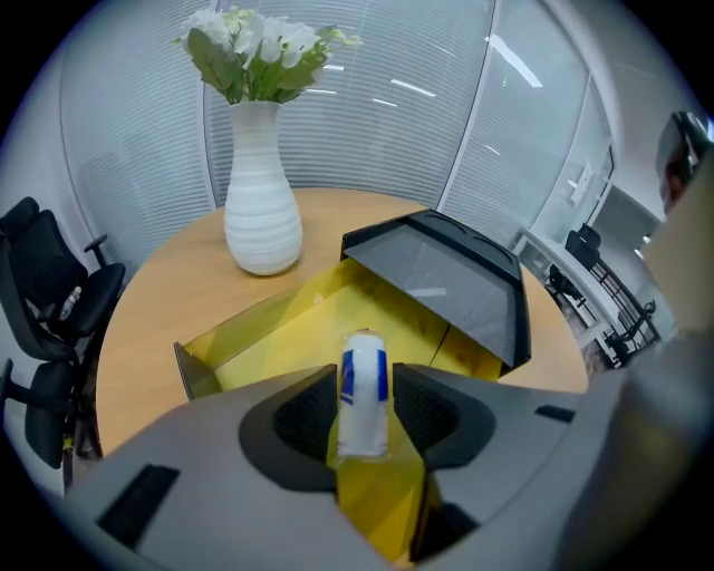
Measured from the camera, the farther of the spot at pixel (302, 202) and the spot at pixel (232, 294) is the spot at pixel (302, 202).
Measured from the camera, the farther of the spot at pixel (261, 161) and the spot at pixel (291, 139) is the spot at pixel (291, 139).
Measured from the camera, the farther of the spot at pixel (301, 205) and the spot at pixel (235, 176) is the spot at pixel (301, 205).
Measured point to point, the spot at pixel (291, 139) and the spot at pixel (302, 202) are 32 cm apart.
